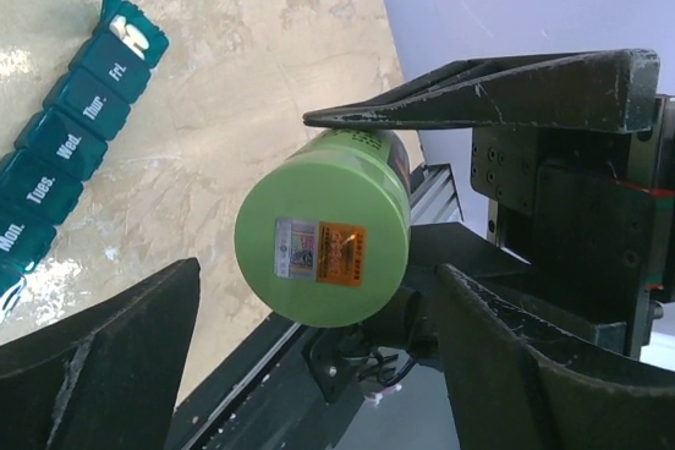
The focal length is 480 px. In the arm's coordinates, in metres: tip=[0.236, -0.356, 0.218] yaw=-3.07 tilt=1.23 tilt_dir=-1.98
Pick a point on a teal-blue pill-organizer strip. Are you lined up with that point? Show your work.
Teal-blue pill-organizer strip: pixel (3, 235)
Spot straight below the gripper: (314, 272)
Error right in the picture ≈ -0.027 m
Error up in the picture ≈ 0.015 m
Picture right, in the arm's axes = (cos(yaw), sin(yaw)) = (cos(-3.07), sin(-3.07)) = (-0.997, -0.072)
Picture up, in the arm's axes = (-sin(yaw), cos(yaw)) = (0.072, -0.997)
Move = error right × picture right + error up × picture up = -0.027 × (-0.997, -0.072) + 0.015 × (0.072, -0.997) = (0.028, -0.013) m
Goal = tip + move = (0.236, -0.356) + (0.028, -0.013) = (0.264, -0.369) m
Length of the move = √(0.028² + (-0.013)²) = 0.031 m
Lined up (within 0.02 m)? 0.031 ≥ 0.02, so no
